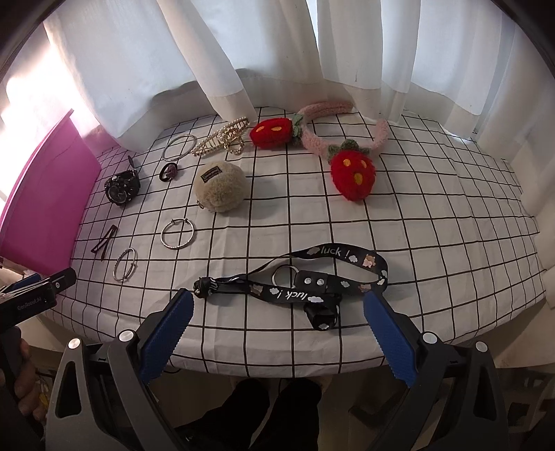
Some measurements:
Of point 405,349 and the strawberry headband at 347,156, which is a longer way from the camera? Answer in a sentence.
The strawberry headband at 347,156 is further away.
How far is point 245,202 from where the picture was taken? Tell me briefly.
Somewhere near 26.7 cm.
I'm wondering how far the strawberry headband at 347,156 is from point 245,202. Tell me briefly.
Roughly 14.1 cm in a straight line.
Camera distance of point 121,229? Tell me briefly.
Roughly 28.0 cm.
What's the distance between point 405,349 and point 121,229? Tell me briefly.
About 38.1 cm, straight-line.
